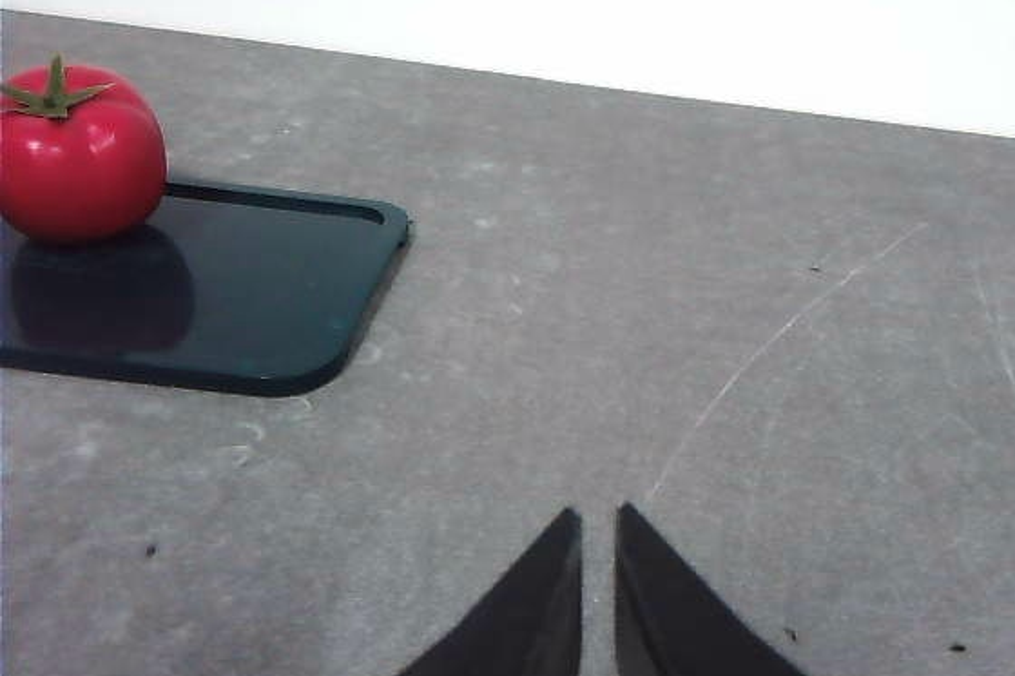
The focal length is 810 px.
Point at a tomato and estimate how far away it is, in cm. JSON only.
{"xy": [78, 151], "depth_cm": 34.6}
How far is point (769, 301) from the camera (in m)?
0.427
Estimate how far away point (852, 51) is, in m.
0.681
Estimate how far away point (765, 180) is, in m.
0.569
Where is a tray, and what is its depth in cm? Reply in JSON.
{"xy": [238, 296], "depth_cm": 36.0}
